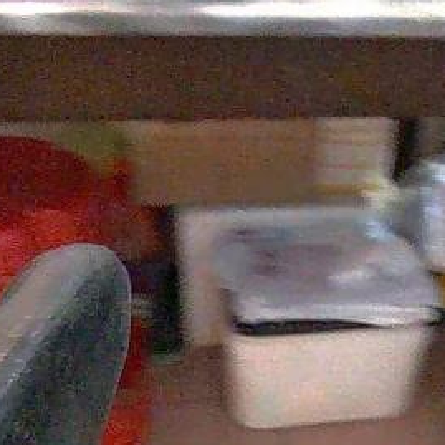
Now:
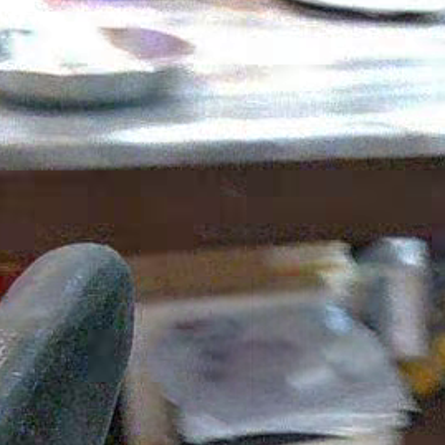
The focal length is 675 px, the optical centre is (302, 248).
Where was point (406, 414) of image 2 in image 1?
[435, 310]
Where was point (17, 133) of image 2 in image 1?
[125, 6]
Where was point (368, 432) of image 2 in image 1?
[401, 323]
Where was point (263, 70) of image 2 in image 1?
out of view
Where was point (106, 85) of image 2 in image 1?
out of view
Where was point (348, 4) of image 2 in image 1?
out of view
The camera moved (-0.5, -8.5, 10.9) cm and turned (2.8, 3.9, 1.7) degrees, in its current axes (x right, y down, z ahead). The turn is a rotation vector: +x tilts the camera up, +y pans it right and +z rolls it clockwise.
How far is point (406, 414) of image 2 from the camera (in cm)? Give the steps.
In image 1: (435, 310)
Lens distortion: small
Without the rotation = (435, 310) rotated by (-2.8, -3.9, -1.7) degrees = (391, 339)
Disparity in y = 339 − 414 = -75 px
Pixels from centre = 339 − 248 = 91 px
Depth = (focal length × move down − pixels from centre × move ahead) / disparity = (675 × (-8.5) − 91 × 10.9) / (-75) = (-5737.5 − 991.9) / (-75) = -6729.4 / (-75) = 89.7 cm
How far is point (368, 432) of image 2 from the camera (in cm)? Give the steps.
In image 1: (401, 323)
Lens distortion: small
Without the rotation = (401, 323) rotated by (-2.8, -3.9, -1.7) degrees = (358, 354)
Disparity in y = 354 − 432 = -78 px
Pixels from centre = 354 − 248 = 106 px
Depth = (focal length × move down − pixels from centre × move ahead) / disparity = (675 × (-8.5) − 106 × 10.9) / (-78) = (-5737.5 − 1155.4) / (-78) = -6892.9 / (-78) = 88.4 cm
